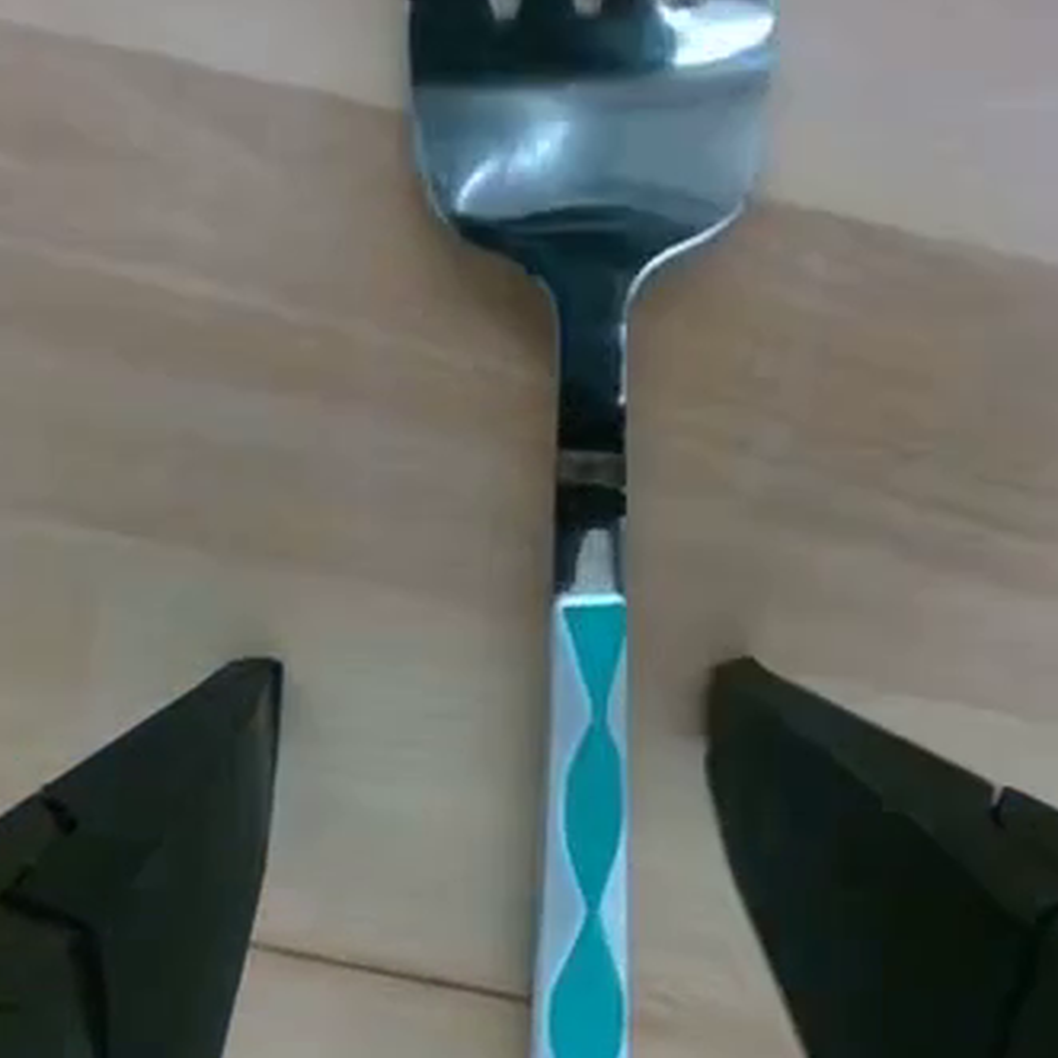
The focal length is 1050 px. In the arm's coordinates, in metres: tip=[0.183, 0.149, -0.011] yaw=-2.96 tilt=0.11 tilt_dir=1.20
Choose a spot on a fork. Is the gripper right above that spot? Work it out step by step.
Fork: at (589, 350)
Going straight down, the gripper lands at: (513, 702)
Error right in the image ≈ 0.005 m
Error up in the image ≈ 0.039 m
Image right, in the arm's axes = (cos(yaw), sin(yaw)) = (cos(-2.96), sin(-2.96)) = (-0.984, -0.181)
Image up, in the arm's axes = (-sin(yaw), cos(yaw)) = (0.181, -0.984)
Move = error right · image right + error up · image up = 0.005 · (-0.984, -0.181) + 0.039 · (0.181, -0.984) = (0.002, -0.039) m
Target = tip + move = (0.183, 0.149) + (0.002, -0.039) = (0.185, 0.110) m
Distance to move = √(0.002² + (-0.039)²) = 0.039 m
Lined up (within 0.02 m)? 0.039 ≥ 0.02, so no
